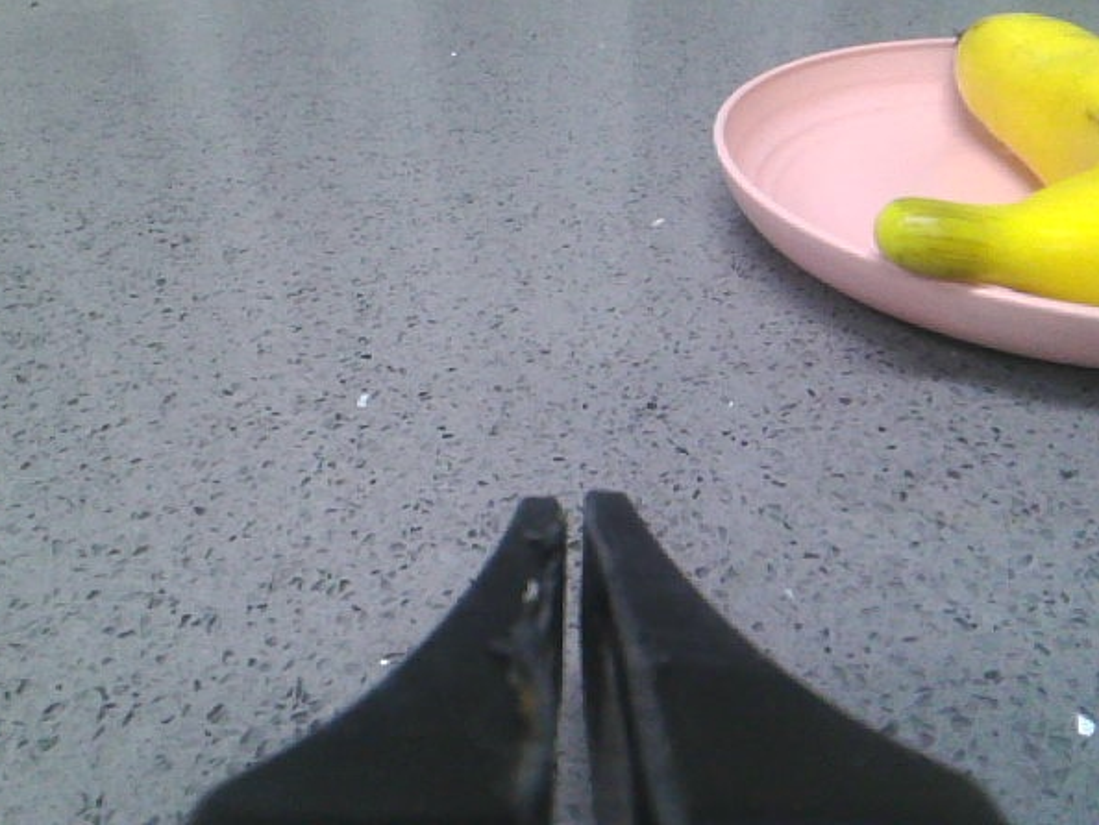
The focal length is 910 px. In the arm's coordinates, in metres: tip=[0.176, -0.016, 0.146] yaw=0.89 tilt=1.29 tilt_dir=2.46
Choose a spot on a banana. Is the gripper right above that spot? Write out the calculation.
Banana: pixel (1068, 98)
Where the gripper would land: (554, 774)
Error right in the picture ≈ 0.148 m
Error up in the picture ≈ 0.186 m
Picture right, in the arm's axes = (cos(yaw), sin(yaw)) = (cos(0.89), sin(0.89)) = (0.629, 0.777)
Picture up, in the arm's axes = (-sin(yaw), cos(yaw)) = (-0.777, 0.629)
Move = error right · picture right + error up · picture up = 0.148 · (0.629, 0.777) + 0.186 · (-0.777, 0.629) = (-0.051, 0.232) m
New position = tip + move = (0.176, -0.016) + (-0.051, 0.232) = (0.125, 0.216) m
Distance to move = √((-0.051)² + 0.232²) = 0.238 m
Lined up (within 0.02 m)? 0.238 ≥ 0.02, so no
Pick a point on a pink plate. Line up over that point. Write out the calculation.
Pink plate: pixel (840, 132)
Where the gripper would land: (554, 774)
Error right in the picture ≈ 0.102 m
Error up in the picture ≈ 0.238 m
Picture right, in the arm's axes = (cos(yaw), sin(yaw)) = (cos(0.89), sin(0.89)) = (0.629, 0.777)
Picture up, in the arm's axes = (-sin(yaw), cos(yaw)) = (-0.777, 0.629)
Move = error right · picture right + error up · picture up = 0.102 · (0.629, 0.777) + 0.238 · (-0.777, 0.629) = (-0.121, 0.229) m
New position = tip + move = (0.176, -0.016) + (-0.121, 0.229) = (0.055, 0.213) m
Distance to move = √((-0.121)² + 0.229²) = 0.259 m
Already lined up (within 0.02 m)? 0.259 ≥ 0.02, so no
